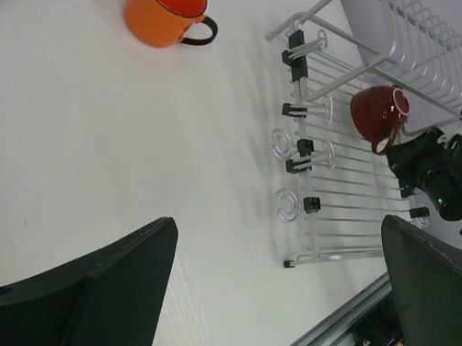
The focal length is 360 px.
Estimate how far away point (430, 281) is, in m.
0.101
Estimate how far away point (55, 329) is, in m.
0.071
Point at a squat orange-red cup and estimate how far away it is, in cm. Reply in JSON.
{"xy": [155, 7], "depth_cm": 44.0}
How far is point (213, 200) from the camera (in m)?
0.511
